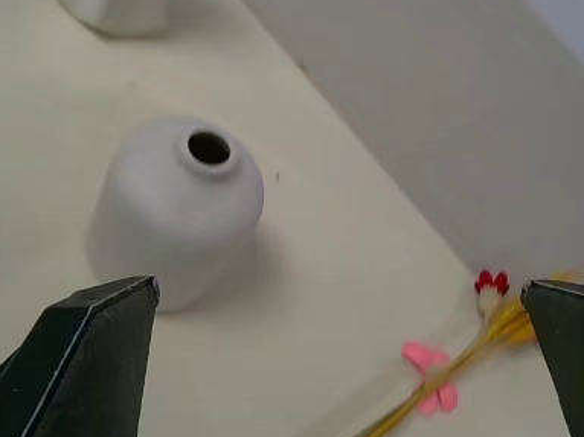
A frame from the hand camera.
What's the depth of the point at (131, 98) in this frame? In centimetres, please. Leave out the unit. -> 37.9
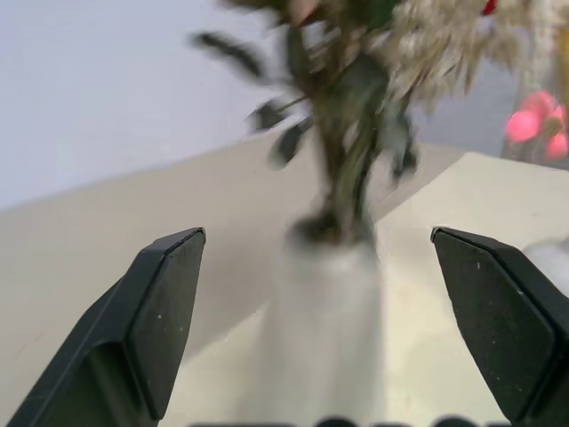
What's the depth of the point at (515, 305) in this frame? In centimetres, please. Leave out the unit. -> 6.8
